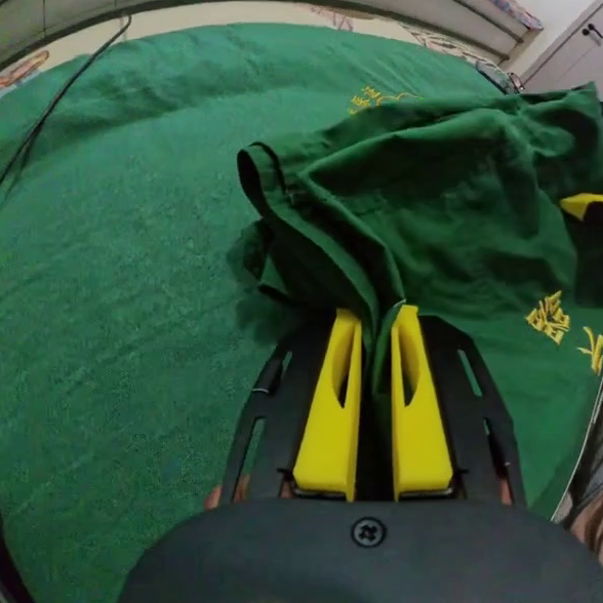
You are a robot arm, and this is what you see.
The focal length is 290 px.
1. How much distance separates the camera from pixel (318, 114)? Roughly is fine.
~12 inches
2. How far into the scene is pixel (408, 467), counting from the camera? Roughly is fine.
~2 inches
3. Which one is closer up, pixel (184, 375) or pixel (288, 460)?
pixel (288, 460)
